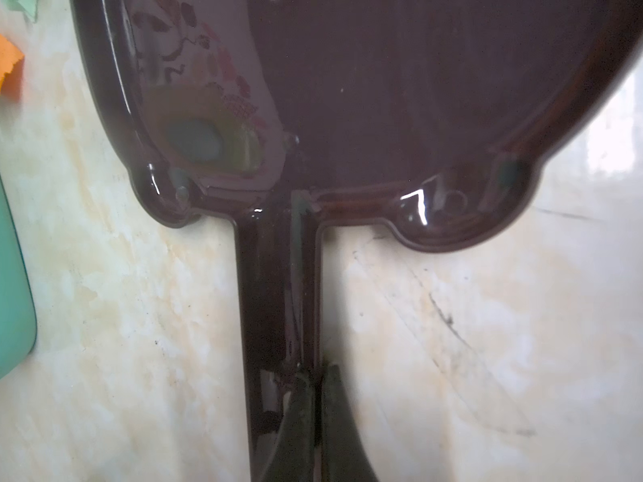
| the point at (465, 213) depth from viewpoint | 71 millimetres |
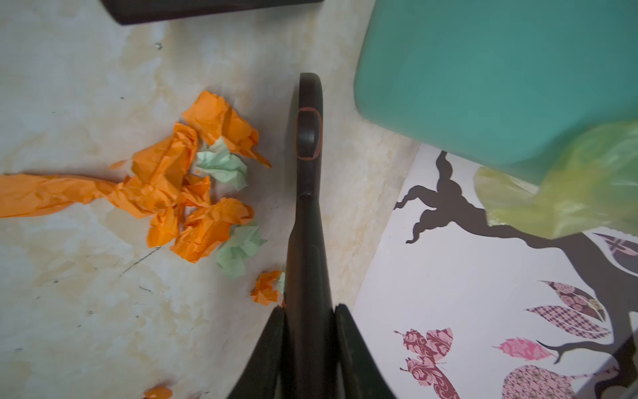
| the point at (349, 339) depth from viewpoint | 72 millimetres |
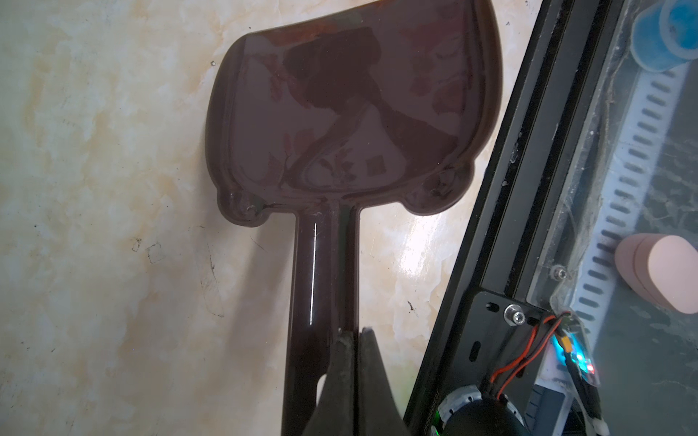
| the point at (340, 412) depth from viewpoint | 57 millimetres |
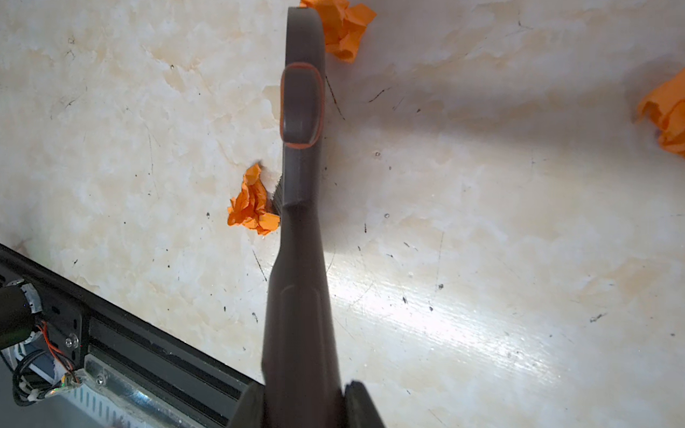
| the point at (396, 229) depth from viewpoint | 249 millimetres |
